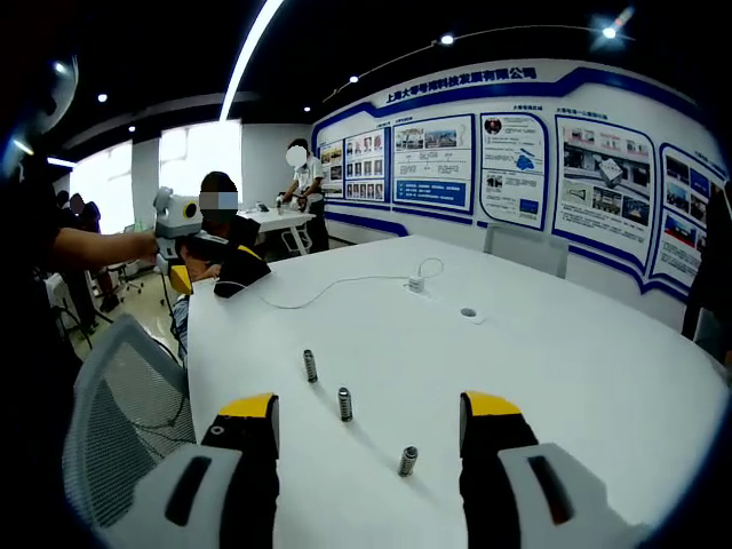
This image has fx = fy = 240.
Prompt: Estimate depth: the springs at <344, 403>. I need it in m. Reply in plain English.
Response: Roughly 0.270m.

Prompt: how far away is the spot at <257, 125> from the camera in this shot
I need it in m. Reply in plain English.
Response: 3.640m.

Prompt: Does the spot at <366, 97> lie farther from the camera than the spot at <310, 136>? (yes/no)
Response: no

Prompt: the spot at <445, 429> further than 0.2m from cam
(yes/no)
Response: yes

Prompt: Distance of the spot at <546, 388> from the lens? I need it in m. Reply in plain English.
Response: About 0.301m from the camera.

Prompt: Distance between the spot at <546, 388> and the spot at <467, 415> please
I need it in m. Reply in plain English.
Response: That's roughly 0.358m.

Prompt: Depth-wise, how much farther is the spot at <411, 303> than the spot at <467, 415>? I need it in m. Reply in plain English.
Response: Roughly 0.514m farther from the camera.

